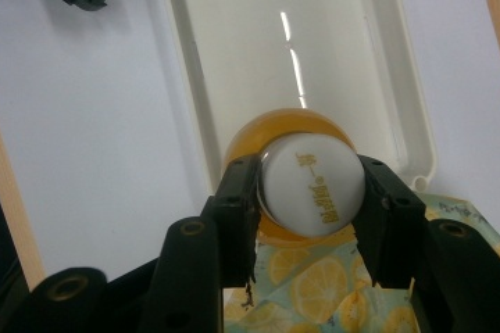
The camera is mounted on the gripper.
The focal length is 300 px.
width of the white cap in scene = 32mm
